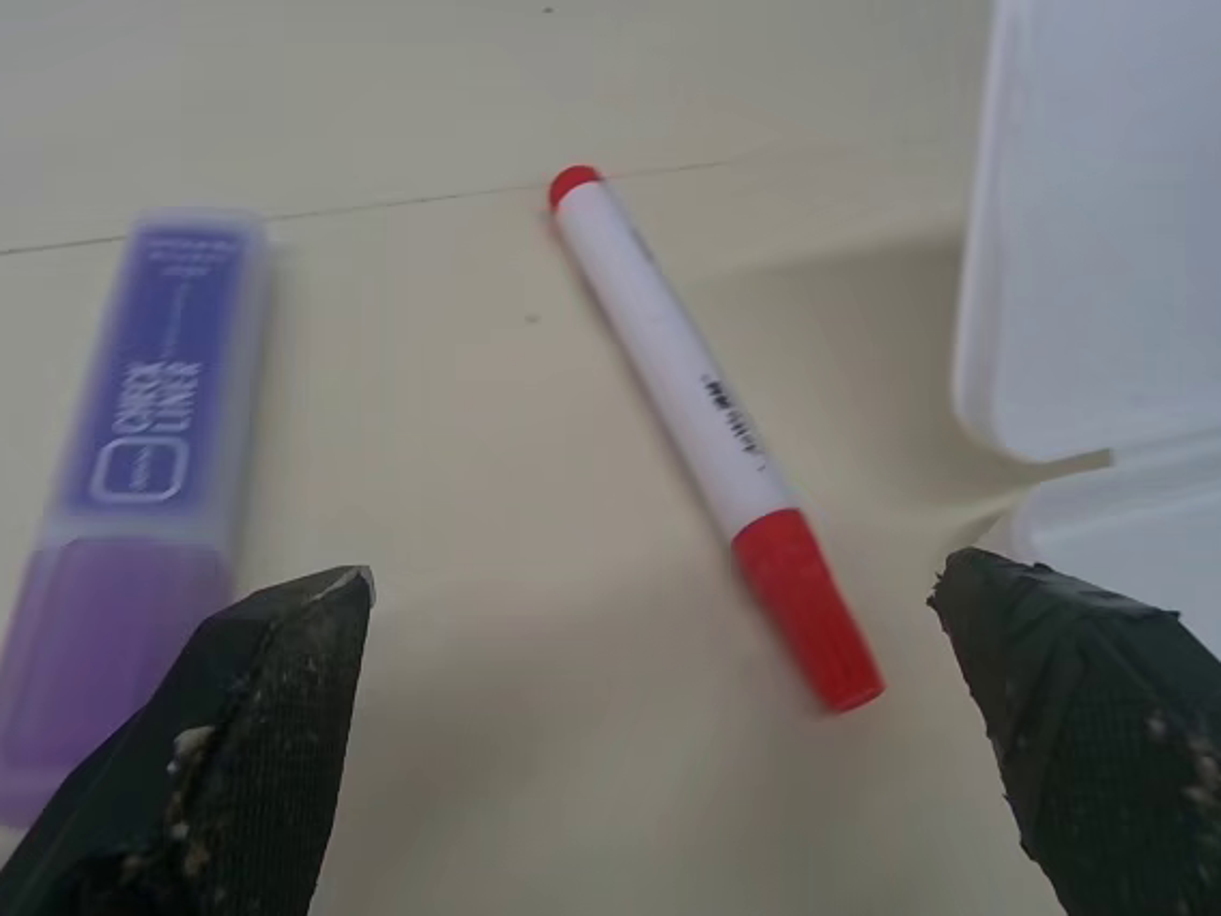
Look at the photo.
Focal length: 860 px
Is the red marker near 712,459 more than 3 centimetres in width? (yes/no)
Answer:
no
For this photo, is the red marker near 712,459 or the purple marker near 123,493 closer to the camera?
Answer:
The purple marker.
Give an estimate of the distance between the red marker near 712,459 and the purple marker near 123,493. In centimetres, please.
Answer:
Looks like 9.7 centimetres.
